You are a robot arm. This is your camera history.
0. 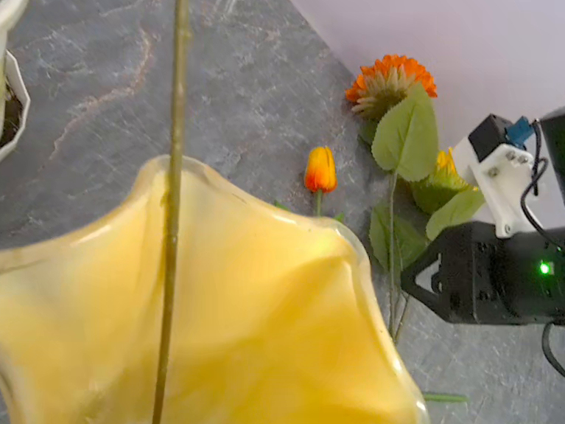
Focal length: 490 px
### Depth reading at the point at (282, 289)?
Estimated at 204 mm.

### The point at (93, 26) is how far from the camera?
Somewhere near 500 mm.

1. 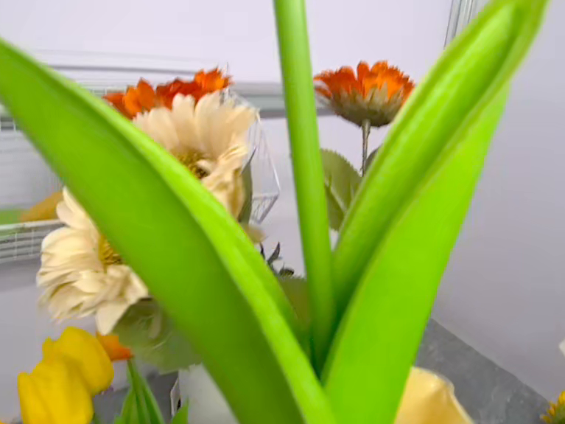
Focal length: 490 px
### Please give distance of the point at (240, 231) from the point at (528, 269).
Close to 852 mm.

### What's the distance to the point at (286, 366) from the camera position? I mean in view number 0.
Depth: 210 mm.

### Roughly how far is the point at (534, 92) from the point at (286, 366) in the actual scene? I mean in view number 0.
Roughly 471 mm.

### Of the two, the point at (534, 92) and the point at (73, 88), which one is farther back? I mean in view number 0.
That would be the point at (534, 92).

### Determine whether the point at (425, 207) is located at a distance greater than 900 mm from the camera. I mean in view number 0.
no

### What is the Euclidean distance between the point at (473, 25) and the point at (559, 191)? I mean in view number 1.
Close to 780 mm.

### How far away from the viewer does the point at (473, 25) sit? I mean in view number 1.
About 84 mm.

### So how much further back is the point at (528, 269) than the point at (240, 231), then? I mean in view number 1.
Estimated 731 mm.

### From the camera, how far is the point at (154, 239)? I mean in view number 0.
I'd estimate 183 mm.

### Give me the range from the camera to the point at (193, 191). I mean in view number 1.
Close to 74 mm.

